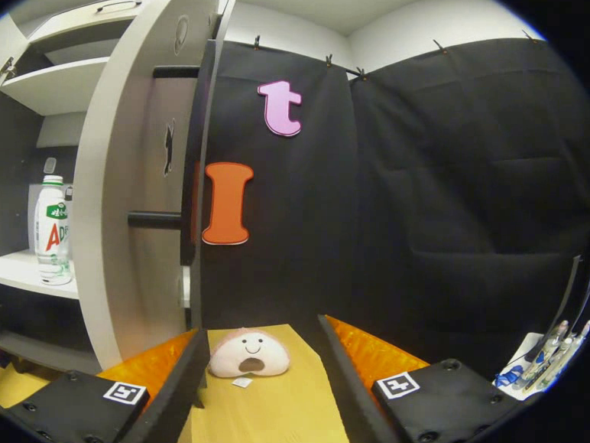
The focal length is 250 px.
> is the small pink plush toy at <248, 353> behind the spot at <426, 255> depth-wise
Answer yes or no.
no
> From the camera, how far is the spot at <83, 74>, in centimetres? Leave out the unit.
26.3
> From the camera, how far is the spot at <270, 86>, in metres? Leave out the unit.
0.906
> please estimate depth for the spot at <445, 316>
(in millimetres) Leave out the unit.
773
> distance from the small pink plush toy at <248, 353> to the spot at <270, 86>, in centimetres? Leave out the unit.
110.6
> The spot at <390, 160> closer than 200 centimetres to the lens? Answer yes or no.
yes
